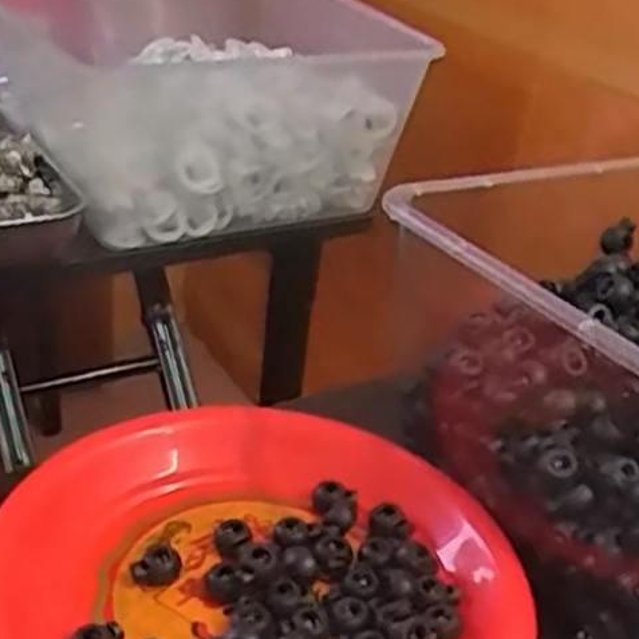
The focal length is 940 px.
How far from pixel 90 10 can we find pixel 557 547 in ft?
2.476

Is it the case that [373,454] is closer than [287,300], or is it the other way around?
[373,454]

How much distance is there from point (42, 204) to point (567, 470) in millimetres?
463

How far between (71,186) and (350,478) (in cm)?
36.6

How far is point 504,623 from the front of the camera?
0.396 metres

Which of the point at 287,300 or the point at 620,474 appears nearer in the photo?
the point at 620,474

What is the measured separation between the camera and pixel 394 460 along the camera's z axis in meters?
0.486

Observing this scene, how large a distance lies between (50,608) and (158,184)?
0.403 m

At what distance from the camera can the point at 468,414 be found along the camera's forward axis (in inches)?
18.04

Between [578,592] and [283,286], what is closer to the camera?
[578,592]

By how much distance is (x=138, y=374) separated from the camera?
2.834 feet

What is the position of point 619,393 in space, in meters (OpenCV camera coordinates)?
(0.136, 0.034, 0.437)

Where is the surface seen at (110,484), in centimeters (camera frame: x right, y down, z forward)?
(-10.4, 8.2, 45.9)

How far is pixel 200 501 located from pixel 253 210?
34.1cm

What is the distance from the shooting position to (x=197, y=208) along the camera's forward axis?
0.734 metres

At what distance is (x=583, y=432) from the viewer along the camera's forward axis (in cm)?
43.0

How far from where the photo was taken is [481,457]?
45.4 cm

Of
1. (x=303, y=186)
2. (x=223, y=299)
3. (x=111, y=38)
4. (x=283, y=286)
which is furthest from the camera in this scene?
(x=223, y=299)

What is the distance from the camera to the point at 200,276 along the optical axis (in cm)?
214.4

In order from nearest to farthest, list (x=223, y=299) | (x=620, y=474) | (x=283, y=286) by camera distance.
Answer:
1. (x=620, y=474)
2. (x=283, y=286)
3. (x=223, y=299)

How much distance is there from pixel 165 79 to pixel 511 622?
1.576 feet

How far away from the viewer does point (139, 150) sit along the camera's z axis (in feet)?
2.444

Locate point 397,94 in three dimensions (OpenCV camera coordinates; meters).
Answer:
(0.059, -0.173, 0.748)
